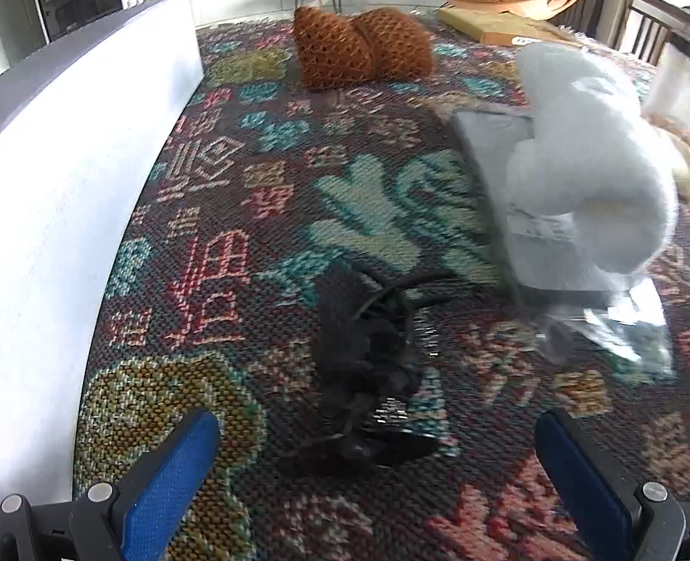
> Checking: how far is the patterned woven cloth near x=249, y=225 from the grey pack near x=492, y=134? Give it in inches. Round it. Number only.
6
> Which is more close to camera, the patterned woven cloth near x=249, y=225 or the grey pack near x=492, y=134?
patterned woven cloth
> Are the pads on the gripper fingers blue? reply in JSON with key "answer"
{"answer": "yes"}
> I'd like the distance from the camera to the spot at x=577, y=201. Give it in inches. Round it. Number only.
5
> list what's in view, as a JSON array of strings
["patterned woven cloth", "black tangled object", "orange-brown textured bundle", "white soft-looking object", "grey flat pack", "clear plastic", "white panel", "gripper fingers with blue pads"]
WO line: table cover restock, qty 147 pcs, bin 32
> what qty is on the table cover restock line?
147 pcs
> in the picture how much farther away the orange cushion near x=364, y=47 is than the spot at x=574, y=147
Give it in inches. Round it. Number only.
5
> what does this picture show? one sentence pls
A gripper with two blue-padded fingers is over a patterned woven cloth, with a black tangled object in front of it, a white soft-looking item on a grey pack to the right and an orange-brown bundle at the back.
